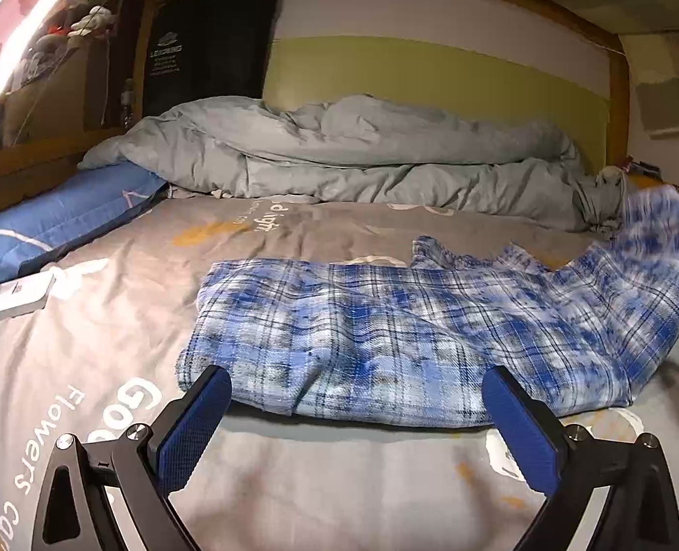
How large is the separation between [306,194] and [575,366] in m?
0.611

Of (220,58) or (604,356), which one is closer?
(604,356)

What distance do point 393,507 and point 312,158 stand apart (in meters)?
0.661

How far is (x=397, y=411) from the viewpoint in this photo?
0.516ft

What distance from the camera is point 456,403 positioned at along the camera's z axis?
15.8cm

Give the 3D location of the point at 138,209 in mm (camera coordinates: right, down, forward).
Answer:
(-495, -161, 612)

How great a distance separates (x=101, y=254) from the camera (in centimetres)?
38.4

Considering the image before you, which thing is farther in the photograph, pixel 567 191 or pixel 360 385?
pixel 567 191

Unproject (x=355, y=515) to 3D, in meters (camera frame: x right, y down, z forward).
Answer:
(0.006, 0.118, 0.115)

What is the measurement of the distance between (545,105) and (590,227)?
55.9cm

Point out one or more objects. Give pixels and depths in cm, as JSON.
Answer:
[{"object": "blue-and-white plaid garment", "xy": [407, 337], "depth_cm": 19.4}, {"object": "grey bedsheet", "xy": [308, 490], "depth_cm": 12.6}, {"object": "pale grey duvet", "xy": [358, 155], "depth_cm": 64.2}]

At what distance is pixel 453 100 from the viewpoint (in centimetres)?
89.5

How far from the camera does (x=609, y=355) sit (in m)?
0.177

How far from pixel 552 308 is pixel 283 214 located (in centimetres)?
50.0

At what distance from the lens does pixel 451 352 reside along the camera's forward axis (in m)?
0.182

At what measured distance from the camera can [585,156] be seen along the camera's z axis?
3.007 feet

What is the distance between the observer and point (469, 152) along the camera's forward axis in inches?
25.73
